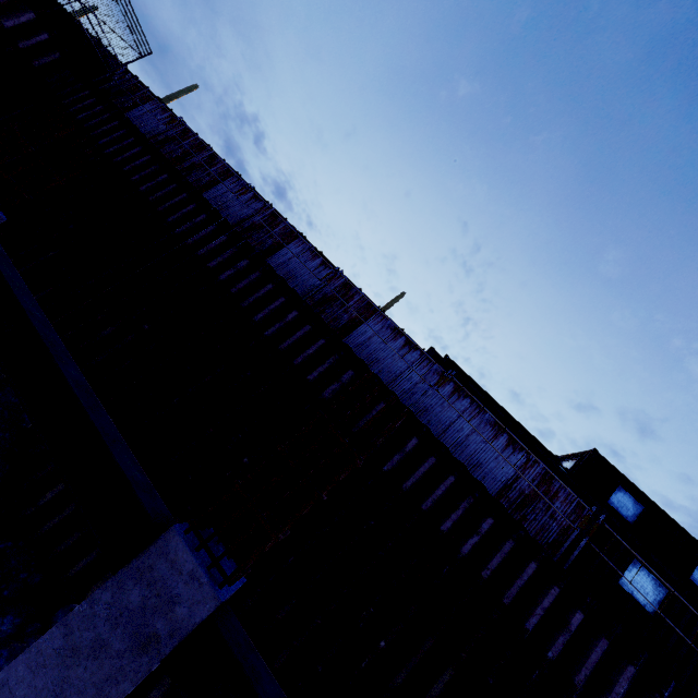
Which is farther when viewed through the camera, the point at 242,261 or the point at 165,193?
the point at 165,193

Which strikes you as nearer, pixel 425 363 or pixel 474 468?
pixel 474 468

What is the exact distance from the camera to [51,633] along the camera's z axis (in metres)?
2.21

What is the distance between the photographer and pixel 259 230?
40.8 ft

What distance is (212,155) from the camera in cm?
1389

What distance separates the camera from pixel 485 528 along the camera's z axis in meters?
6.62

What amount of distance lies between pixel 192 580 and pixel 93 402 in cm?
180

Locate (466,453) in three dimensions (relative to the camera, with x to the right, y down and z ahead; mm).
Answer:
(3205, 2847, 9539)

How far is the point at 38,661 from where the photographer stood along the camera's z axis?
2.15 m

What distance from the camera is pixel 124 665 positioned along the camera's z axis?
215cm

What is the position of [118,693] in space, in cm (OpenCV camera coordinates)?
(-139, 207, 210)

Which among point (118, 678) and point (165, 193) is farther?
point (165, 193)

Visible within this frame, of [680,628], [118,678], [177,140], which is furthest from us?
[177,140]

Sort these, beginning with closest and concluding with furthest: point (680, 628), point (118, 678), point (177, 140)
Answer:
point (118, 678) → point (680, 628) → point (177, 140)

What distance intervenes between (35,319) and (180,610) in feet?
9.59

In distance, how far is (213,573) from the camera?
8.00 feet

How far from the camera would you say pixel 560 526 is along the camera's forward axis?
888 cm

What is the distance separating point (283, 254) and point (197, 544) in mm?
10668

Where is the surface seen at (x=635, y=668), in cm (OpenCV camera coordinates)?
(478, 533, 583)

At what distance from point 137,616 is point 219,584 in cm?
51

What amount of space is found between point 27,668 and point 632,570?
37.6 ft

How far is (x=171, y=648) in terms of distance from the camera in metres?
2.18

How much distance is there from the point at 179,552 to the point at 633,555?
10951 millimetres
